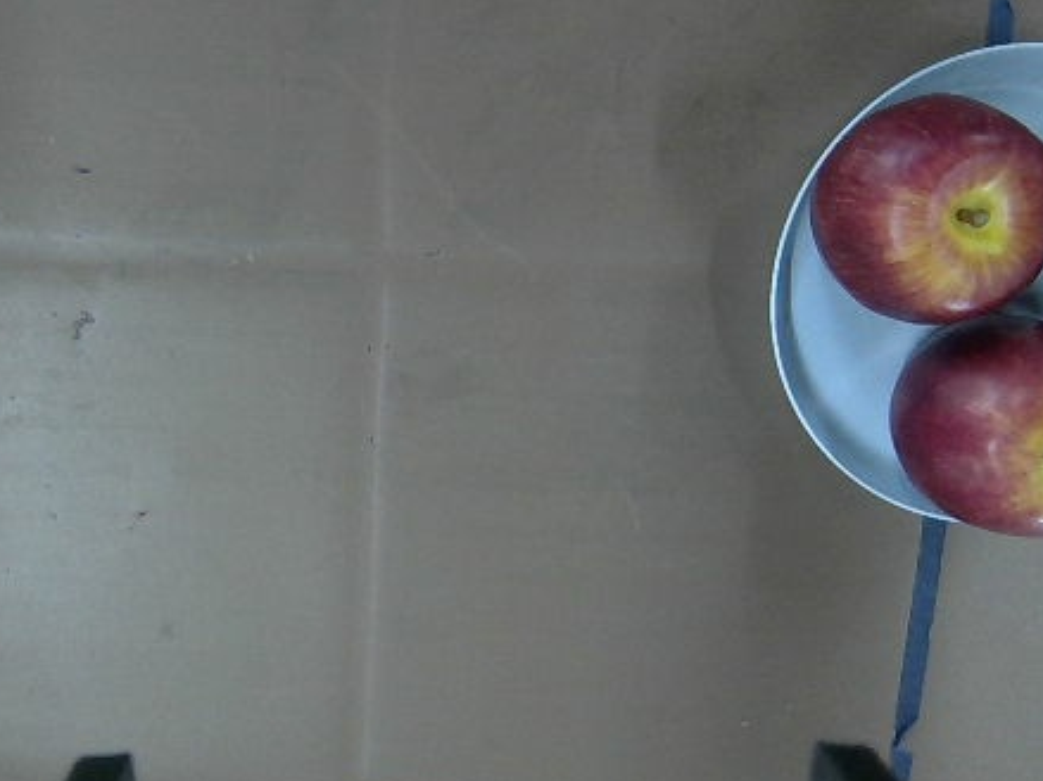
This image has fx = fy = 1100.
Query: What's the apple at <937, 212>'s width in inches?
Result: 3.1
Query: Quick one: depth of the apple at <937, 212> in inches?
Result: 14.2
